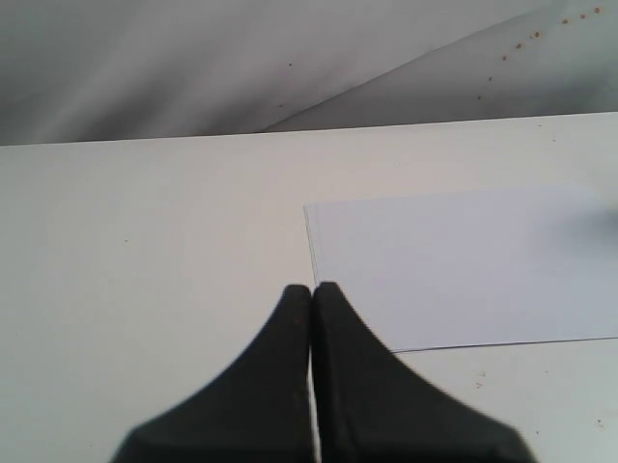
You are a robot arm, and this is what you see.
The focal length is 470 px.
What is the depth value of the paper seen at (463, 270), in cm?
The range from the camera to the paper seen at (463, 270) is 44.8 cm.
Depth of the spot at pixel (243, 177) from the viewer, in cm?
From the viewpoint of this photo, the spot at pixel (243, 177) is 61.2 cm away.
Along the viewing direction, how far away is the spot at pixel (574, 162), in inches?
The camera sees the spot at pixel (574, 162) at a depth of 24.1 in.
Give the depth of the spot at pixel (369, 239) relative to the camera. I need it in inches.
The spot at pixel (369, 239) lies at roughly 19.4 in from the camera.
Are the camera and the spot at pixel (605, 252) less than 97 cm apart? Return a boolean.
True
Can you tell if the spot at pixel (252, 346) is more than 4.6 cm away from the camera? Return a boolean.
True
